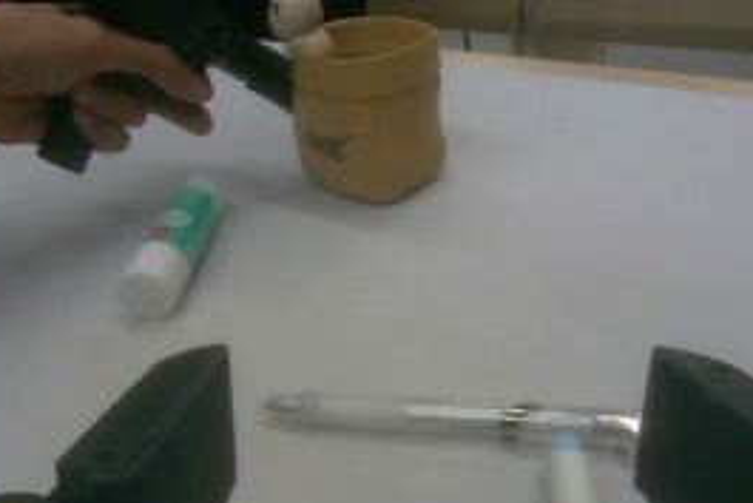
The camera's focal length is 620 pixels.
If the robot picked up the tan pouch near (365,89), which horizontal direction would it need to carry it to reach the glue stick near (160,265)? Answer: left
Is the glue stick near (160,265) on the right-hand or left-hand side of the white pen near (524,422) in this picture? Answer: left
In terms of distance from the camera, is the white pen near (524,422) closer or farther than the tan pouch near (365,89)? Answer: closer
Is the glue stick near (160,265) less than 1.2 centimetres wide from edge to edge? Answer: No.
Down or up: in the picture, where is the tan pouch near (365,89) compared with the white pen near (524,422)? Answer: up
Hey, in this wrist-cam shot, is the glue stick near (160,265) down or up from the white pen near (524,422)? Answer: up
